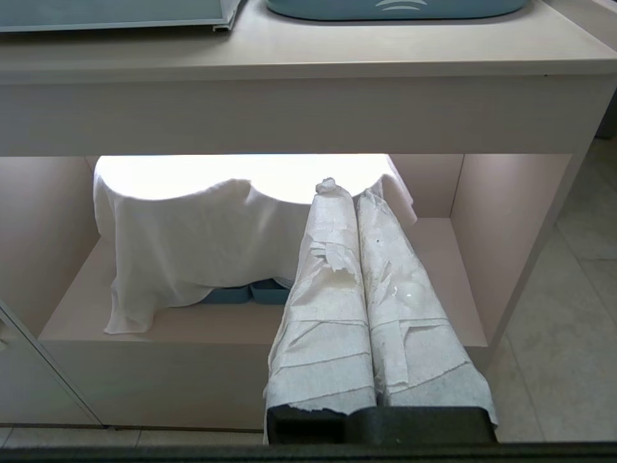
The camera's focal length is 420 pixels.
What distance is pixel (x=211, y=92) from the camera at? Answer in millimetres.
442 millimetres
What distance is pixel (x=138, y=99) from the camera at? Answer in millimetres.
451 millimetres
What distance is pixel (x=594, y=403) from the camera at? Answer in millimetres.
1043 millimetres
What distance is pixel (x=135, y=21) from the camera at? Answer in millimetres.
463 millimetres
